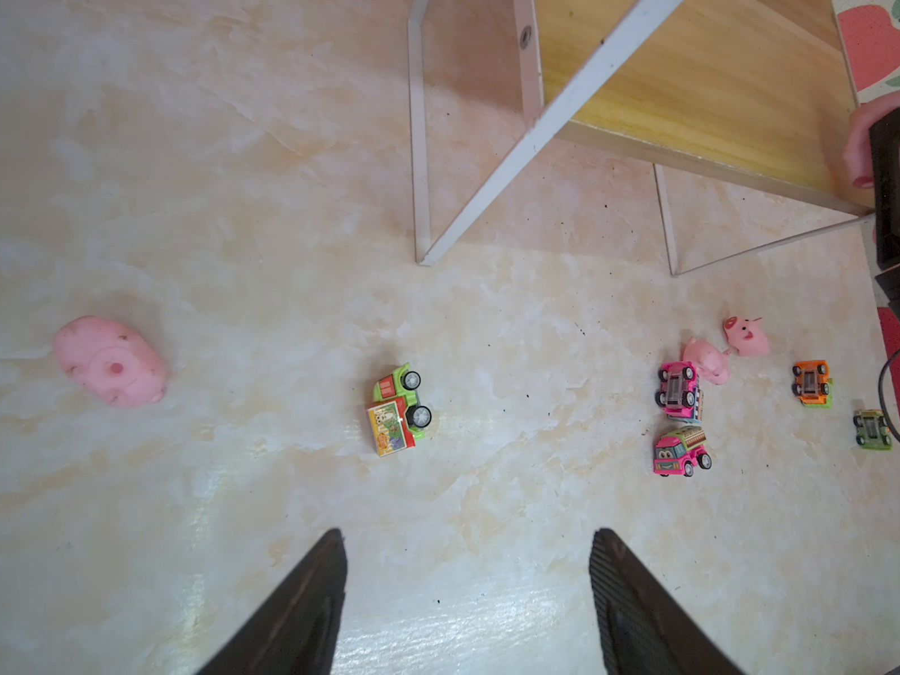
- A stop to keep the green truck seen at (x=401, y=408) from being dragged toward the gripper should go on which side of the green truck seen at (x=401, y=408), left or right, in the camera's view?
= right
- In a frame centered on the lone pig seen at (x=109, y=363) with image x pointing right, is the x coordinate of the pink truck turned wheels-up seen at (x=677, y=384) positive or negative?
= positive
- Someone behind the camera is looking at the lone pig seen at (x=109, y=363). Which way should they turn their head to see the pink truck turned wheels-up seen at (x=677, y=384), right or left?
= right
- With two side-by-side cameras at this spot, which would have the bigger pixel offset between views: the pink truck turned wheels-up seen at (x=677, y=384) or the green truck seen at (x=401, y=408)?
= the green truck
